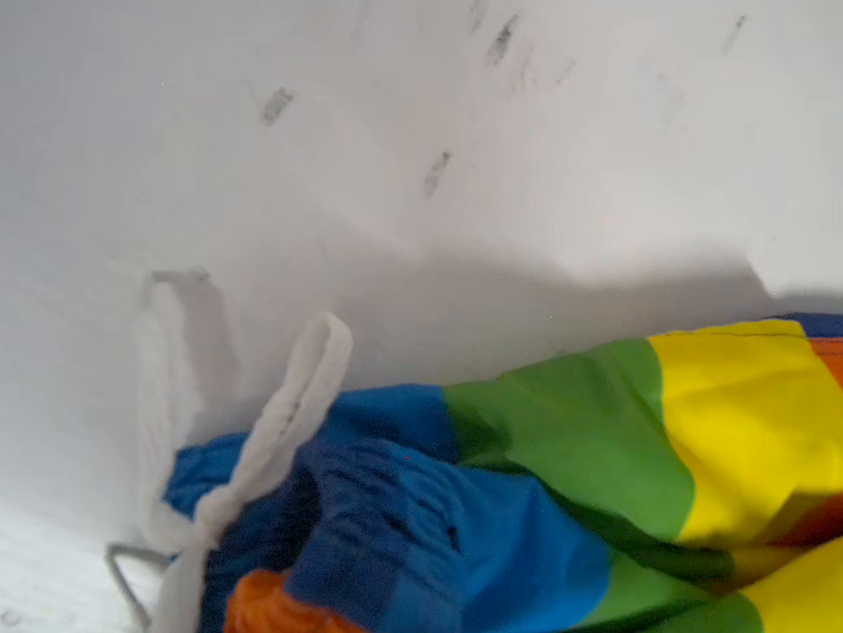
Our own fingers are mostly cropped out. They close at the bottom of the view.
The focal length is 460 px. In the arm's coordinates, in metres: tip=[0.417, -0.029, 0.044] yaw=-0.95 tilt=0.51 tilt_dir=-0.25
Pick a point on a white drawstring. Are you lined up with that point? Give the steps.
White drawstring: at (261, 463)
Going straight down, the gripper lands at: (359, 535)
Gap right in the image ≈ -0.024 m
Gap up in the image ≈ 0.026 m
Image right, in the arm's axes = (cos(yaw), sin(yaw)) = (cos(-0.95), sin(-0.95)) = (0.582, -0.813)
Image up, in the arm's axes = (-sin(yaw), cos(yaw)) = (0.813, 0.582)
Move = gap right · image right + gap up · image up = -0.024 · (0.582, -0.813) + 0.026 · (0.813, 0.582) = (0.007, 0.035) m
Target = tip + move = (0.417, -0.029) + (0.007, 0.035) = (0.424, 0.006) m
Length of the move = √(0.007² + 0.035²) = 0.036 m
Lined up (within 0.02 m)? 0.036 ≥ 0.02, so no
